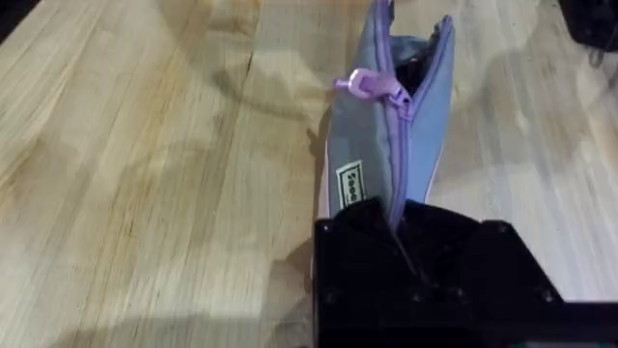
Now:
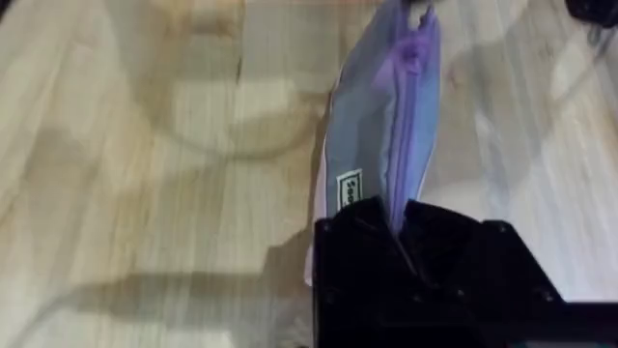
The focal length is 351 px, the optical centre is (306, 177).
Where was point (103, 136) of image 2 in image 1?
[115, 112]
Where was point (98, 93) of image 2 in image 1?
[115, 74]
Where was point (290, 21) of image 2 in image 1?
[301, 26]
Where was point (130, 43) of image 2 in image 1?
[150, 34]
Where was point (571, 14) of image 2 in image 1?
[573, 38]
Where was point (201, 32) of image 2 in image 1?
[216, 29]
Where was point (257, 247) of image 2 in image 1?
[253, 227]
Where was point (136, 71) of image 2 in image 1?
[152, 57]
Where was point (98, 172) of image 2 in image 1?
[106, 144]
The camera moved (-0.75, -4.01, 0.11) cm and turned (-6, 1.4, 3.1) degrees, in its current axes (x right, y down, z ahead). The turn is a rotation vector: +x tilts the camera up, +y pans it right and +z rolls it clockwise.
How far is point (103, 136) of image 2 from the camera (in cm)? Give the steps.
Match in image 1: (115, 112)
Lens distortion: small
Without the rotation = (115, 112) rotated by (6, -1.4, -3.1) degrees = (95, 83)
Shift in y = 83 - 136 = -53 px
Pixels from centre = 83 - 177 = -94 px
Depth = (focal length * move down - pixels from centre * move ahead) / shift = (351 * (-4.01) - (-94) * 0.11) / (-53) = (-1407.51 - (-10.34)) / (-53) = -1397.17 / (-53) = 26.4 cm
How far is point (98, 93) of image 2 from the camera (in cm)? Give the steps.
Match in image 1: (115, 74)
Lens distortion: small
Without the rotation = (115, 74) rotated by (6, -1.4, -3.1) degrees = (90, 42)
Shift in y = 42 - 93 = -51 px
Pixels from centre = 42 - 177 = -135 px
Depth = (focal length * move down - pixels from centre * move ahead) / shift = (351 * (-4.01) - (-135) * 0.11) / (-51) = (-1407.51 - (-14.85)) / (-51) = -1392.66 / (-51) = 27.3 cm
